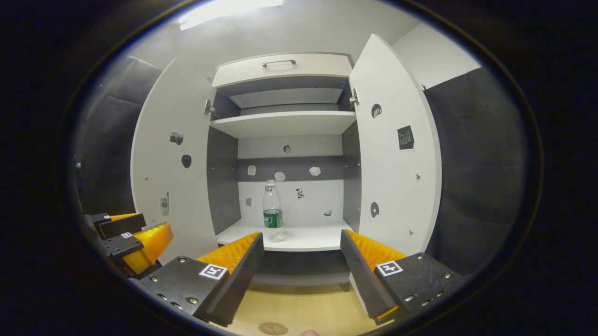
1. In this image, is the spot at (229, 246) over 20 centimeters away from the camera?
no
2. In this image, is the spot at (321, 153) over 200 centimeters away from the camera?
no
3. In this image, is the spot at (217, 152) over 61 centimeters away from the camera?
no
4. In this image, is the spot at (195, 79) over 10 centimeters away from the camera?
yes
5. In this image, is the spot at (205, 179) over 50 centimeters away from the camera?
no
6. In this image, is the spot at (210, 133) over 30 centimeters away from the camera?
yes
